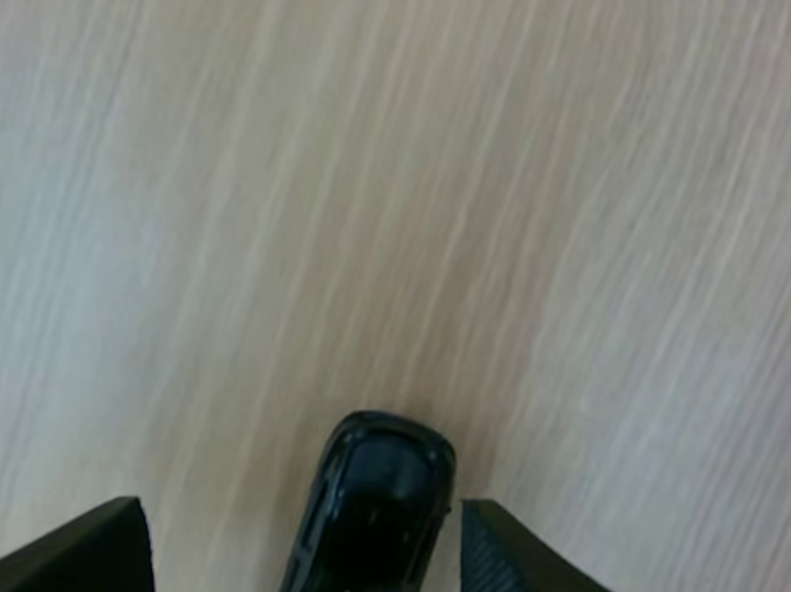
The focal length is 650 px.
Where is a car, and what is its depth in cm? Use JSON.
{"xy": [358, 584], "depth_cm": 12.9}
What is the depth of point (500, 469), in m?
0.148
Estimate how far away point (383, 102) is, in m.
0.142
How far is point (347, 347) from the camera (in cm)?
14.7
